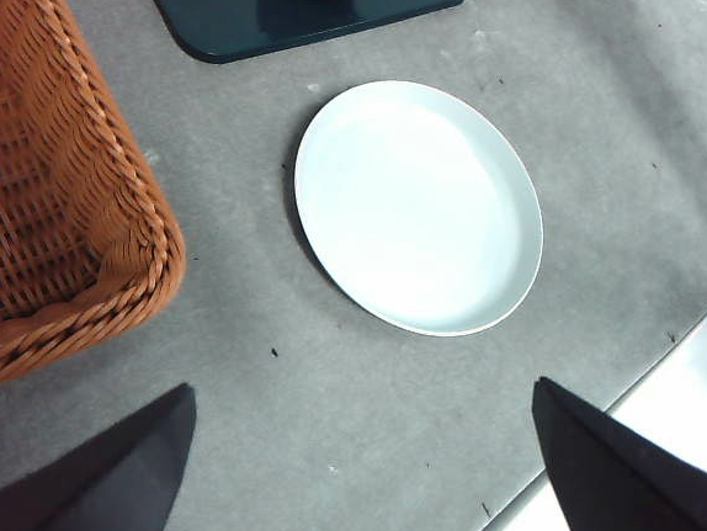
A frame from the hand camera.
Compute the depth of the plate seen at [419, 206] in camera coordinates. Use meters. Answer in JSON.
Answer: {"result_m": 0.394}
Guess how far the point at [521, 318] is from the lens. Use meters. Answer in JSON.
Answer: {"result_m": 0.397}
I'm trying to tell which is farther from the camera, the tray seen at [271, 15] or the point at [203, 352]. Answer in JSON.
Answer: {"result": "tray seen at [271, 15]"}
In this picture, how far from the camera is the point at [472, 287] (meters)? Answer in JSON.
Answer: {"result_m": 0.386}
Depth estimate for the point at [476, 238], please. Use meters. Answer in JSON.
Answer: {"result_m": 0.402}
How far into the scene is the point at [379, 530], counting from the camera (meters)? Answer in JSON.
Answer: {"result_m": 0.315}
